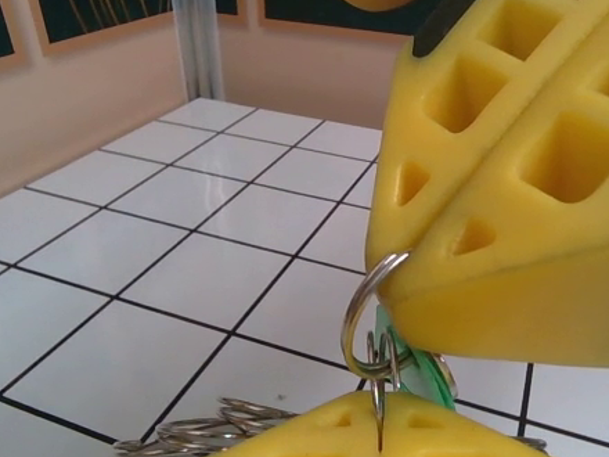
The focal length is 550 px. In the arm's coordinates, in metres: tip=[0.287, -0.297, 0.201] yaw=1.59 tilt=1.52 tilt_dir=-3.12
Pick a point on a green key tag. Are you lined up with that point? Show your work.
Green key tag: at (424, 380)
Where the gripper would land if it went straight down: (382, 419)
Error right in the picture ≈ 0.007 m
Error up in the picture ≈ 0.002 m
Picture right, in the arm's axes = (cos(yaw), sin(yaw)) = (cos(1.59), sin(1.59)) = (-0.019, 1.000)
Picture up, in the arm's axes = (-sin(yaw), cos(yaw)) = (-1.000, -0.019)
Move = error right · picture right + error up · picture up = 0.007 · (-0.019, 1.000) + 0.002 · (-1.000, -0.019) = (-0.002, 0.007) m
New position = tip + move = (0.287, -0.297) + (-0.002, 0.007) = (0.285, -0.290) m
Length of the move = √((-0.002)² + 0.007²) = 0.007 m
Lined up (within 0.02 m)? 0.007 < 0.02, so yes
